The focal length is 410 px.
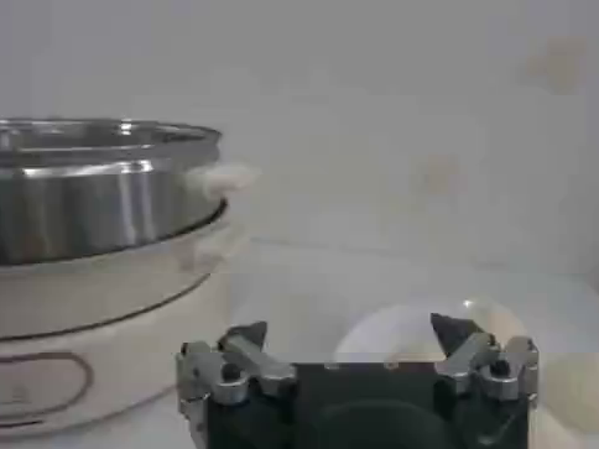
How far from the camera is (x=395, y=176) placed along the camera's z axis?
660 mm

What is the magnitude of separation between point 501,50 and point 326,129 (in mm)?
290

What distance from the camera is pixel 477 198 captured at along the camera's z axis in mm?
640

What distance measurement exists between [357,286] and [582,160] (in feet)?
1.315

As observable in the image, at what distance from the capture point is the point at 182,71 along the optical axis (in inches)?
27.51

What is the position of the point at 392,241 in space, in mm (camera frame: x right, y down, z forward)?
(163, 30, 691)

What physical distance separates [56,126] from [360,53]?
426 mm

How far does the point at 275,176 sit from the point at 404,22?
316 mm

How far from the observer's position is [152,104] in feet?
2.385

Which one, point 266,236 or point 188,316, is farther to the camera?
point 266,236

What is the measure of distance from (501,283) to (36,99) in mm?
873

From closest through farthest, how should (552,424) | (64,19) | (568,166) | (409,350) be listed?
(552,424) < (409,350) < (568,166) < (64,19)

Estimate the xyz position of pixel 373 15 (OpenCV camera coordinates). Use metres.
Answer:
(0.112, -0.315, 0.603)

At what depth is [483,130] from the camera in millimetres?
610

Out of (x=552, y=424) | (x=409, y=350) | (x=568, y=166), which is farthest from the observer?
(x=568, y=166)

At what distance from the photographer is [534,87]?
1.895 feet

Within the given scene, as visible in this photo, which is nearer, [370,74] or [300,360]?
[300,360]

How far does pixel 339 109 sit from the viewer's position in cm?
65.2

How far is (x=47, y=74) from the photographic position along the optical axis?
75.8 cm

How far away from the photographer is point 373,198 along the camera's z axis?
67.8 cm

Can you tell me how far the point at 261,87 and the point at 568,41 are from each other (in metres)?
0.468

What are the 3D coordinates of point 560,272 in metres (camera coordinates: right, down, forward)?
(0.437, 0.081, 0.639)

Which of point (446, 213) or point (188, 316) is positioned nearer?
point (188, 316)
